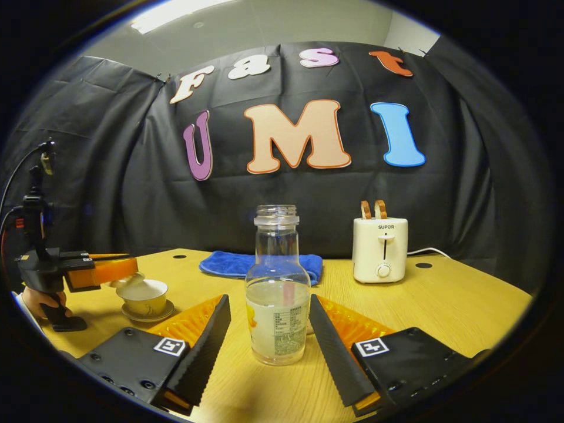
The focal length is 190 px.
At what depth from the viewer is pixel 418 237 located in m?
0.521

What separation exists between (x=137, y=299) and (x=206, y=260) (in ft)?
1.061

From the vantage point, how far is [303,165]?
619 mm

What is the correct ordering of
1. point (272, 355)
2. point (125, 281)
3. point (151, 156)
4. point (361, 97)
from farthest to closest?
point (151, 156) > point (361, 97) > point (125, 281) > point (272, 355)

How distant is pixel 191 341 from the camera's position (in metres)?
0.071

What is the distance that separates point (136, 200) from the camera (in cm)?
86.7

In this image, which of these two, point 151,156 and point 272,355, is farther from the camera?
point 151,156

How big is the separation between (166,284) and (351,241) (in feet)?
1.870

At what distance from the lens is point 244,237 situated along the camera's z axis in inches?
27.75

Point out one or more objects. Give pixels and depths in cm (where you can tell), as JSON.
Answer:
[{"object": "bottle", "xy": [277, 288], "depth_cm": 13.3}, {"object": "lid", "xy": [129, 279]}, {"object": "table", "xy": [456, 305]}]

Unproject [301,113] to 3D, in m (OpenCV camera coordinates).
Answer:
(0.076, -0.411, 0.607)

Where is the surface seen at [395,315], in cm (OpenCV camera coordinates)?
(18.5, 18.7, 21.6)

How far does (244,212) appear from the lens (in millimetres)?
695

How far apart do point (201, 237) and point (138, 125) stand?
99.1 cm

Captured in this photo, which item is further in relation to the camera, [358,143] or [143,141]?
[143,141]

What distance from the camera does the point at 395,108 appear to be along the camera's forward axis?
509mm

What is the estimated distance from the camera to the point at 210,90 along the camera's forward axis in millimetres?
753

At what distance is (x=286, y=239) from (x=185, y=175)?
802mm
